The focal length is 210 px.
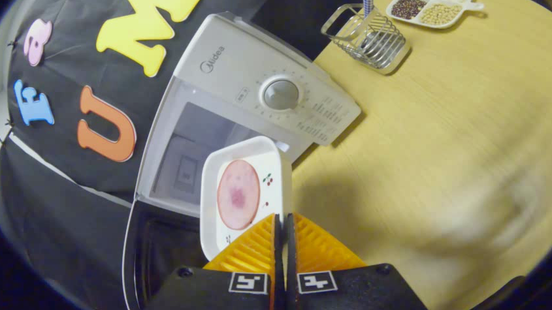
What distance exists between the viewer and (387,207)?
8.05 inches

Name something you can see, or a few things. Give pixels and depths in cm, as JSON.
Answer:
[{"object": "round pink ham slice", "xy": [238, 194], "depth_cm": 21.0}, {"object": "dial", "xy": [281, 93], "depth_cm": 21.4}]

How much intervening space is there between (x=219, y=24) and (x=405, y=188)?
267 millimetres

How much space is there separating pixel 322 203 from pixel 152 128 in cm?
27.4

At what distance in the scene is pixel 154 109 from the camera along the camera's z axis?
1.945 ft

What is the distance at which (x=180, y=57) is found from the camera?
0.493 meters

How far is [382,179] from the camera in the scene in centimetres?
22.4

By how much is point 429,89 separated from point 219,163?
0.279m

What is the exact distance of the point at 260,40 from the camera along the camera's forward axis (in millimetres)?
179

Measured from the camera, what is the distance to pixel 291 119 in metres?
0.253

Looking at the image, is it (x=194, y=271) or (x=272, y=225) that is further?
(x=272, y=225)

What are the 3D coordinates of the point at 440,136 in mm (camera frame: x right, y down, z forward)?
(175, -17, 171)

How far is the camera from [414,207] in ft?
0.574

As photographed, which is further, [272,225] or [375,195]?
[375,195]

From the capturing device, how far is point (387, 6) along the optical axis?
0.273 metres

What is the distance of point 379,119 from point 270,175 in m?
0.176

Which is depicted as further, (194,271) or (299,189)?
(299,189)

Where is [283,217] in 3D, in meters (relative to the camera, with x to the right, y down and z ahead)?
(0.005, 0.050, 0.141)
